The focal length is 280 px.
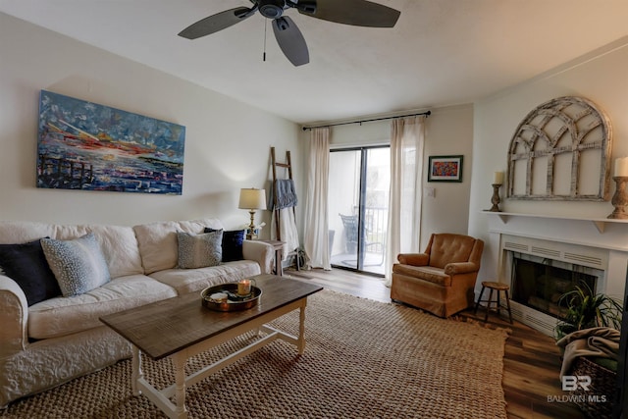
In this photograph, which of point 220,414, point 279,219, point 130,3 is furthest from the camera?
point 279,219

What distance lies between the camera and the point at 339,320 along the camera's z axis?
287cm

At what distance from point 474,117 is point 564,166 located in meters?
1.30

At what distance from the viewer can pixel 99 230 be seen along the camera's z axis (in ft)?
8.22

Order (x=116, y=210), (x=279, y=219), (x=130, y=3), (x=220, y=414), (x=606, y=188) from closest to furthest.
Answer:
(x=220, y=414)
(x=130, y=3)
(x=606, y=188)
(x=116, y=210)
(x=279, y=219)

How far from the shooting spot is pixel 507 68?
268 cm

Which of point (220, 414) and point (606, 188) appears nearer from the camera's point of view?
point (220, 414)

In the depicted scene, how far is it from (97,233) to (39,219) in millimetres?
443

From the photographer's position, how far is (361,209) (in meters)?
4.70

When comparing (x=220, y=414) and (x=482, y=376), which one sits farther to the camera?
(x=482, y=376)

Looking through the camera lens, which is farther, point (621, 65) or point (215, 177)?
point (215, 177)

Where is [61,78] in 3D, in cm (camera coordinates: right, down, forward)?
(-218, -113, 242)

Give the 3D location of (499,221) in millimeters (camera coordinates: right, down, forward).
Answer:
(2147, 136, 3246)

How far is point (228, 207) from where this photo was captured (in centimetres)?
392

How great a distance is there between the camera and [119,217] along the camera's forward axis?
2.85 meters

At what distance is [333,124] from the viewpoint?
480 cm

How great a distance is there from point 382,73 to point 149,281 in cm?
294

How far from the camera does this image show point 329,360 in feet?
7.06

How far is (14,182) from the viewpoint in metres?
2.25

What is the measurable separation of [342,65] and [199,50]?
4.37ft

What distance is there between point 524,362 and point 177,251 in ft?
10.6

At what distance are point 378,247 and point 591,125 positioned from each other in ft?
9.86

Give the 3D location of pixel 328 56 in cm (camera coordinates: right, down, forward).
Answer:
(13, -140, 256)
